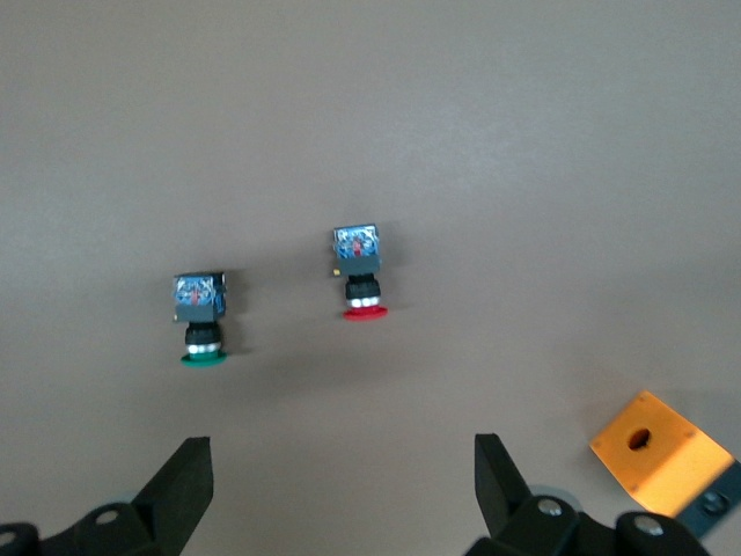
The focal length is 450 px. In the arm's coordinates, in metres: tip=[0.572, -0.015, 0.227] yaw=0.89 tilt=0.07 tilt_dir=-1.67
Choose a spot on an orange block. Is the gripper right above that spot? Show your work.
Orange block: pixel (657, 454)
Where the gripper would land: (373, 311)
Gap right in the picture ≈ 0.220 m
Gap up in the picture ≈ -0.105 m
Picture right, in the arm's axes = (cos(yaw), sin(yaw)) = (cos(0.89), sin(0.89)) = (0.629, 0.777)
Picture up, in the arm's axes = (-sin(yaw), cos(yaw)) = (-0.777, 0.629)
Move = gap right * picture right + gap up * picture up = 0.220 * (0.629, 0.777) + (-0.105) * (-0.777, 0.629) = (0.220, 0.105) m
Goal = tip + move = (0.572, -0.015) + (0.220, 0.105) = (0.792, 0.090) m
Distance to move = sqrt(0.220^2 + 0.105^2) = 0.244 m
Lined up (within 0.02 m)? 0.244 >= 0.02, so no
